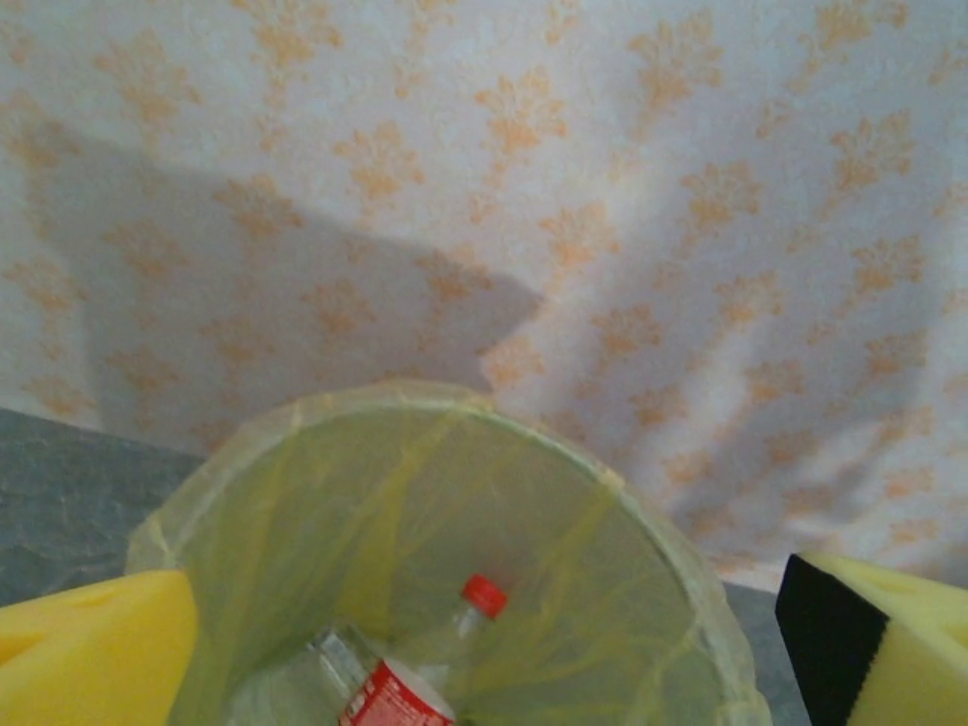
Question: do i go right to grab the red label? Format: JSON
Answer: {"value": false}

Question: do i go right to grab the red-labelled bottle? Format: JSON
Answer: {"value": false}

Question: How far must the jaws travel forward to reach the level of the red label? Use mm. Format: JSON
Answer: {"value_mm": 167}

